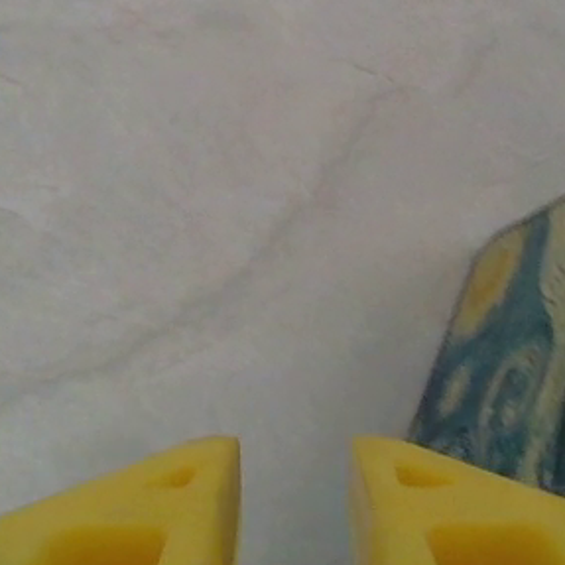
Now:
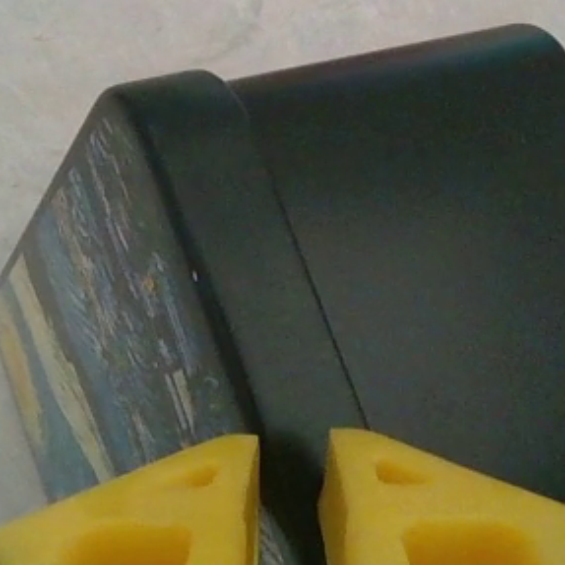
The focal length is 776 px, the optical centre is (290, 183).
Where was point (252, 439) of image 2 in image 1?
on the gripper
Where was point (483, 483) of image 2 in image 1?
on the gripper
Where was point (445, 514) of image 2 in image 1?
on the gripper
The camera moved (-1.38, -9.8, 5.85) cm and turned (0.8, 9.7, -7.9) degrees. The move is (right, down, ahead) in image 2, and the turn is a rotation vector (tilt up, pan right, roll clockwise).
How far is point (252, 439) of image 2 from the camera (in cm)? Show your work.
In image 1: it moves with the camera, so can't triangulate
Depth ≈ 8.7 cm
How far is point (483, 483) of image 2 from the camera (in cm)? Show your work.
In image 1: it moves with the camera, so can't triangulate
Depth ≈ 7.5 cm
